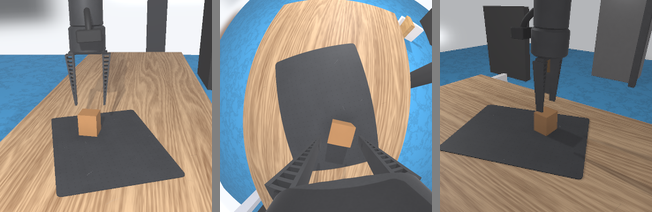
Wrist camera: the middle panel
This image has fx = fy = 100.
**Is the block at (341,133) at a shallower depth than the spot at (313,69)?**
Yes

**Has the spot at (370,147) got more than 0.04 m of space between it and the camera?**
Yes

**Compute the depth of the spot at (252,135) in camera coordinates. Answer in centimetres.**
25.6

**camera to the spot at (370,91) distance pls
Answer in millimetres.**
225

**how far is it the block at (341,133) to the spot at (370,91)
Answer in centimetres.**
13.3

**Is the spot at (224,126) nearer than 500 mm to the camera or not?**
No

